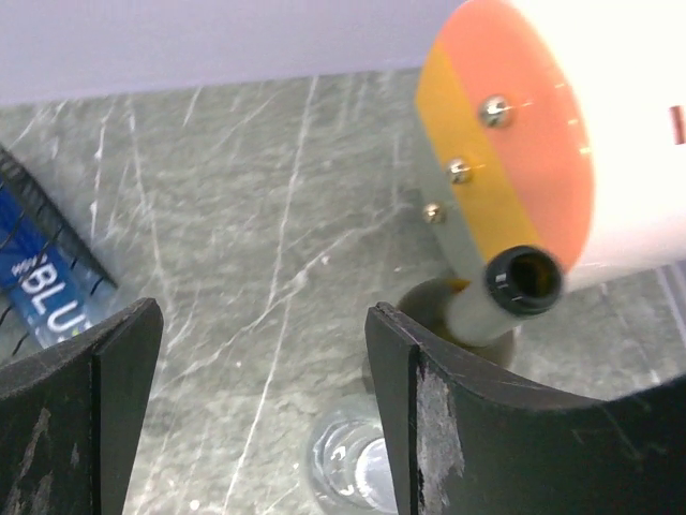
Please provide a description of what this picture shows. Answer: The picture shows a grey marble-patterned surface with a dark glass bottle, a clear glass, a blue item in a black mesh holder, and a white object with an orange and yellow end, seen beyond two dark gripper jaws.
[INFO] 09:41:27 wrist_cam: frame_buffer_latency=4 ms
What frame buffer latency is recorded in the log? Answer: The recorded frame buffer latency is 4 ms.
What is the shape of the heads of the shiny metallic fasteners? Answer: The heads of the fasteners are round.
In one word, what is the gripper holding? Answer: Nothing
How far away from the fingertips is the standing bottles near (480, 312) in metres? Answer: approx 0.110m
